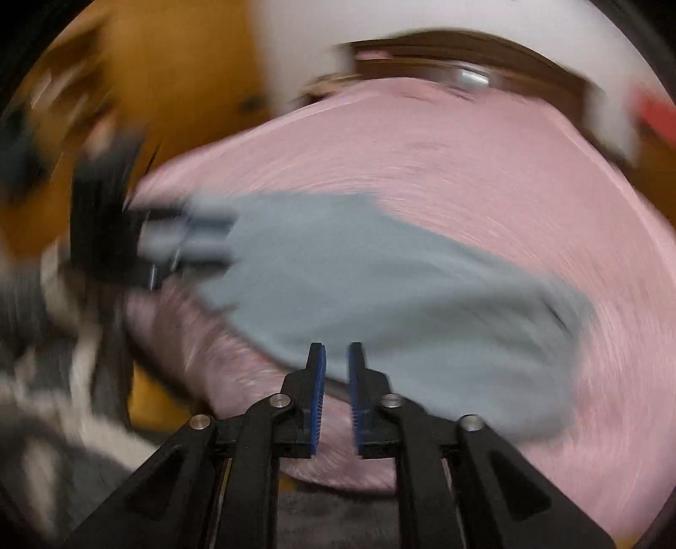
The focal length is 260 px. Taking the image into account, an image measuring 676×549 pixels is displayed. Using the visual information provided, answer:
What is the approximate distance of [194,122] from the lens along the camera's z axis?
5.550ft

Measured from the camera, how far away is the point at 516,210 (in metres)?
0.27

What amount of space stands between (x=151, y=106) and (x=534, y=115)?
2.62 metres

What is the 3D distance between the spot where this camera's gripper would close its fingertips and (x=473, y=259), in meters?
0.15

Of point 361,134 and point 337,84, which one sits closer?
point 361,134

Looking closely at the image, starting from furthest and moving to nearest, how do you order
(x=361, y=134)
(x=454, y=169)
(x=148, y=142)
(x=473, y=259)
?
1. (x=148, y=142)
2. (x=361, y=134)
3. (x=454, y=169)
4. (x=473, y=259)

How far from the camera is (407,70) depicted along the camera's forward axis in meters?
1.60

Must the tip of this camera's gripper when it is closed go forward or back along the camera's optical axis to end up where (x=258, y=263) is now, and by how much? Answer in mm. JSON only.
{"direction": "forward", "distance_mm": 132}

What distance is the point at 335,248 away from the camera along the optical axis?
25.4cm

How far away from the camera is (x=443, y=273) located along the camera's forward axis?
205 mm

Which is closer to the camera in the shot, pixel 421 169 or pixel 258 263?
pixel 258 263

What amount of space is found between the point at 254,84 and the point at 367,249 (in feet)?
9.57

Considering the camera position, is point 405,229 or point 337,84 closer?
point 405,229

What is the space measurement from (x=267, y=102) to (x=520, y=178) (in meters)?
2.92

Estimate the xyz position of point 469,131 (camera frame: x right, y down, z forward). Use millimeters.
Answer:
(347, -416, 556)

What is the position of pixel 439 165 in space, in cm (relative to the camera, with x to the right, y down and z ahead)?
(16.5, -20.2, 38.5)

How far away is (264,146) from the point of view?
0.62 metres

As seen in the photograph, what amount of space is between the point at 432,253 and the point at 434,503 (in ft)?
0.69

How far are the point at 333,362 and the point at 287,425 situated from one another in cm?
10.3

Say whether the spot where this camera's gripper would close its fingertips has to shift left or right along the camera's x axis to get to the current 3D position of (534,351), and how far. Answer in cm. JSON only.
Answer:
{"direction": "right", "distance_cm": 14.2}

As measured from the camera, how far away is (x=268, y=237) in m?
0.28

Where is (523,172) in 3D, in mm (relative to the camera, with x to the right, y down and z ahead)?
(326, -204, 353)

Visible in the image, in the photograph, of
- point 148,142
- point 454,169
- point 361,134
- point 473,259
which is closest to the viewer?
point 473,259

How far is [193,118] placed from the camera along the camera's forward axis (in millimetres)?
1662

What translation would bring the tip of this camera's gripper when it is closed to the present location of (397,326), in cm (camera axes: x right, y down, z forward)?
(4.0, -0.8, 5.7)

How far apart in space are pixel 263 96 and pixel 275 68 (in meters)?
0.41

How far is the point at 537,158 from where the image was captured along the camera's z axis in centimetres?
40.7
